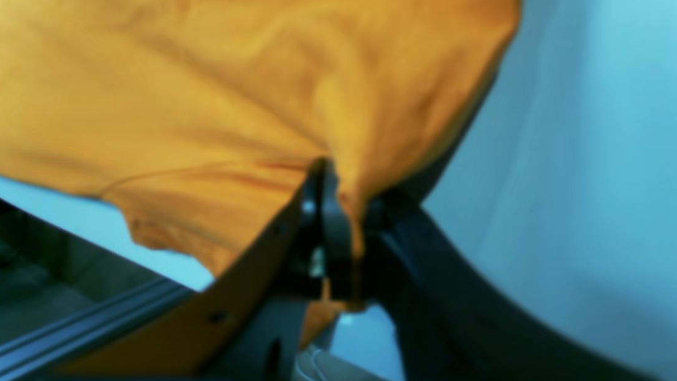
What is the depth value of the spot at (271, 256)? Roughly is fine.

7 centimetres

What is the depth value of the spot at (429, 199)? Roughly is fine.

13 centimetres

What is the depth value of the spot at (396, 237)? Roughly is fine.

8 centimetres

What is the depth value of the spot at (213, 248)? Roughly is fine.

16 centimetres

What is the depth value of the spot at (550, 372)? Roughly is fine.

5 centimetres

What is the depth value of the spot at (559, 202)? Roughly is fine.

11 centimetres

